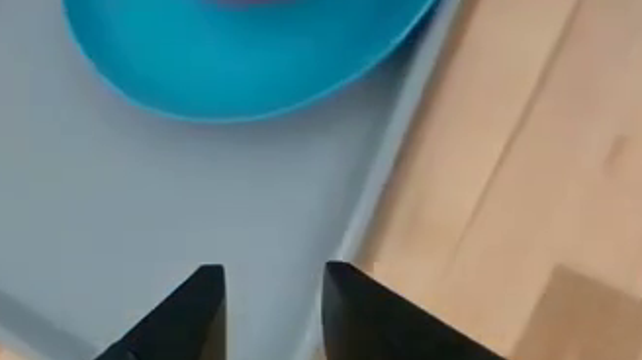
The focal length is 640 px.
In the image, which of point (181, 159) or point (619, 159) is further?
point (181, 159)

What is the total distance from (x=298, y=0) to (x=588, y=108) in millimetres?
166

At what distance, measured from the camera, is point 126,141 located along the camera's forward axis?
1.276ft

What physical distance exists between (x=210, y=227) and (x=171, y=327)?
0.292 meters

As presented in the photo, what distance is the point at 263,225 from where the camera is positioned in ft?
1.177

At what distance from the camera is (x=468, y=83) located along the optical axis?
1.159 ft

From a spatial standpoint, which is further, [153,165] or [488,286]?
[153,165]

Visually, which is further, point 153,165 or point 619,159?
point 153,165

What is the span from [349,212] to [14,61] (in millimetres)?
262

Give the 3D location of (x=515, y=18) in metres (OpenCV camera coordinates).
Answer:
(0.101, -0.086, 0.355)

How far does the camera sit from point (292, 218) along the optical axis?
35.6 cm

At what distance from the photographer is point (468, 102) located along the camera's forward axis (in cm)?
35.1

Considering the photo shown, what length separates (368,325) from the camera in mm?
83

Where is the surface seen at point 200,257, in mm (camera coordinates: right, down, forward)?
(-71, 45, 363)

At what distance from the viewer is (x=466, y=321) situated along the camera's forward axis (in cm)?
32.9

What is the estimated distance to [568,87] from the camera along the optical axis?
343 millimetres

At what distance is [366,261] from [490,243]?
6.2 cm

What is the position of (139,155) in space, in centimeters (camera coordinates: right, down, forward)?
(-11.4, -1.5, 38.5)

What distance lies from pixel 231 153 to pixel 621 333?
21.6 cm

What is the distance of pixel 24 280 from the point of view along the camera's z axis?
1.258 feet

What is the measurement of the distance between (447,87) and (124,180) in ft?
0.649
